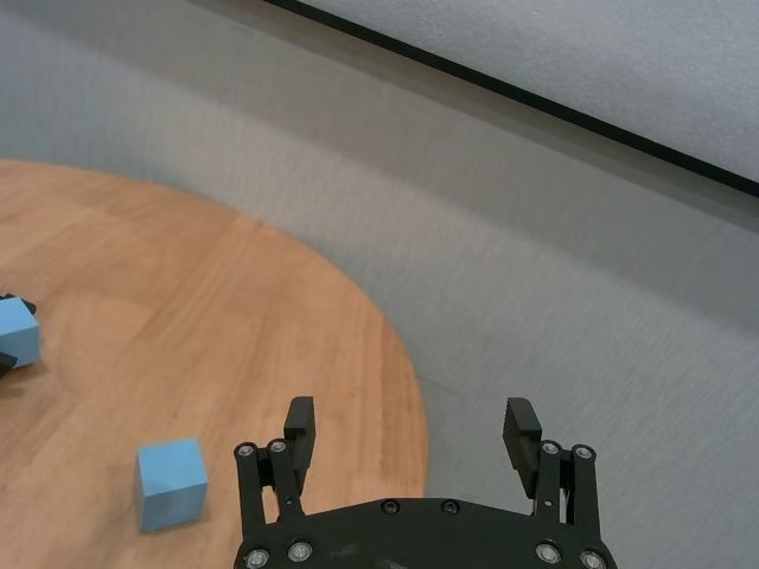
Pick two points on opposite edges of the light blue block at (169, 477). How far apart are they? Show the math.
Actual size ~ 4.1 cm
Endpoints: (164, 443), (176, 523)
Size in pixels = sqrt((176 - 164)**2 + (523 - 443)**2) = 81 px
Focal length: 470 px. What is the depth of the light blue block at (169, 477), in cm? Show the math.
Distance = focal length * actual size / size in pixels = 470 * 4.1 / 81 = 23.8 cm
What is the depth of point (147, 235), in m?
0.48
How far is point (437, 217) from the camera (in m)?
0.53
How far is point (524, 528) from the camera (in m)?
0.10
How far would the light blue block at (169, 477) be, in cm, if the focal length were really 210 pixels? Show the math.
Distance = focal length * actual size / size in pixels = 210 * 4.1 / 81 = 10.6 cm
